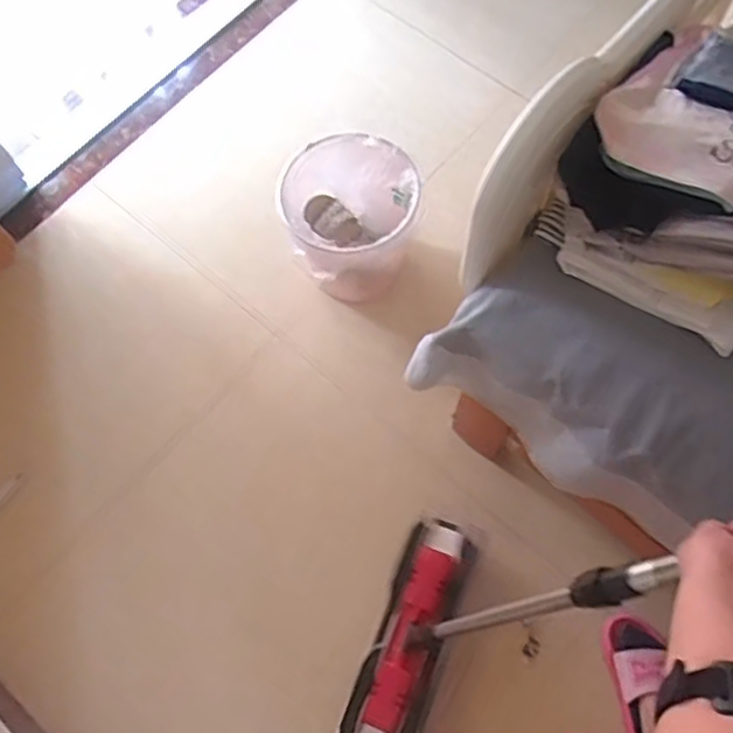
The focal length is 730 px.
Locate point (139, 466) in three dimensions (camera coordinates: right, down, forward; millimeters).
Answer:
(-440, 193, 1419)

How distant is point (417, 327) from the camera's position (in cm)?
147.9

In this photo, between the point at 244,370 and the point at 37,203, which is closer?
the point at 244,370

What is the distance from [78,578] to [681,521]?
3.428ft

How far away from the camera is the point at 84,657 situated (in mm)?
1305

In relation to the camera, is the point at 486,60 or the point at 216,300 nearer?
the point at 216,300

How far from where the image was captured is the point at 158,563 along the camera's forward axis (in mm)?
1357

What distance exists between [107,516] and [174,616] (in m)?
0.23

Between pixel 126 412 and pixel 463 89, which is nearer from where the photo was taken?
pixel 126 412

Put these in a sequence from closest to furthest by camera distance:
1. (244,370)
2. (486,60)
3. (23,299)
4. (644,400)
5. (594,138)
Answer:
1. (594,138)
2. (644,400)
3. (244,370)
4. (23,299)
5. (486,60)

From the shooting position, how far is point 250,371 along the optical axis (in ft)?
4.65

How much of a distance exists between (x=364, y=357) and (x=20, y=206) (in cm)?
82.3

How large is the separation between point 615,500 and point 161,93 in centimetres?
134.6

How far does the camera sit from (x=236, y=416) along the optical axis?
139.8 cm

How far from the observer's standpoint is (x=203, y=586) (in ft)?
4.45

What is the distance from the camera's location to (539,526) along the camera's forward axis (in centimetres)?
135.3

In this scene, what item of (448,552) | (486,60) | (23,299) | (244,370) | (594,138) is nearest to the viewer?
(594,138)

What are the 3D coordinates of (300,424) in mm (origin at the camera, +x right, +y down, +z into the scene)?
(-126, 111, 1404)

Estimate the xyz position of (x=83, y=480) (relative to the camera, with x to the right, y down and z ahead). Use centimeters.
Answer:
(-55.7, 22.4, 144.3)

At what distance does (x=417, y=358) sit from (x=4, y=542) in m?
0.89

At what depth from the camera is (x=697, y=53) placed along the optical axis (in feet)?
2.61

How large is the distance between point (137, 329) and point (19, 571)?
51.8 centimetres

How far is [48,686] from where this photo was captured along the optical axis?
50.55 inches
